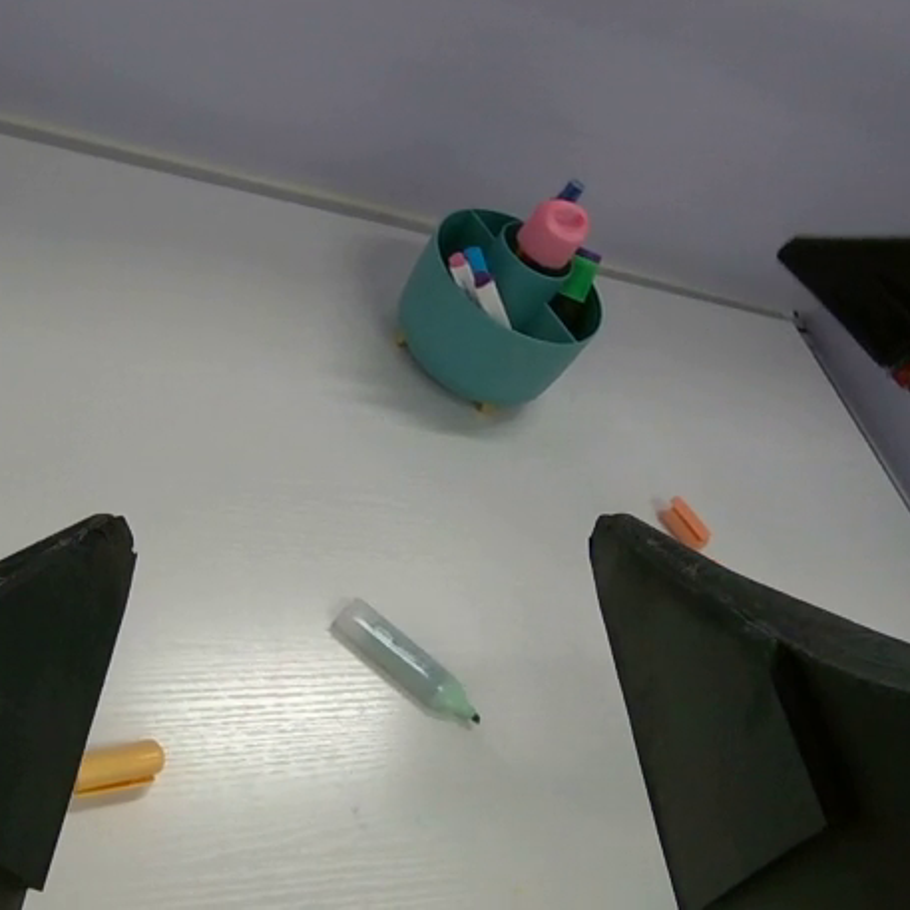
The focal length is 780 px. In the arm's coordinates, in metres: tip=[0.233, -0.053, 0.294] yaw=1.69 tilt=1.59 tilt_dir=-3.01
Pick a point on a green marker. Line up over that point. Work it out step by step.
Green marker: at (359, 626)
Going straight down, the gripper lands at: (135, 852)
Offset right in the image ≈ 0.104 m
Offset up in the image ≈ 0.130 m
Image right, in the arm's axes = (cos(yaw), sin(yaw)) = (cos(1.69), sin(1.69)) = (-0.119, 0.993)
Image up, in the arm's axes = (-sin(yaw), cos(yaw)) = (-0.993, -0.119)
Move = offset right · image right + offset up · image up = 0.104 · (-0.119, 0.993) + 0.130 · (-0.993, -0.119) = (-0.141, 0.088) m
New position = tip + move = (0.233, -0.053) + (-0.141, 0.088) = (0.092, 0.035) m
Distance to move = √((-0.141)² + 0.088²) = 0.166 m
Lined up before moving (within 0.02 m)? 0.166 ≥ 0.02, so no
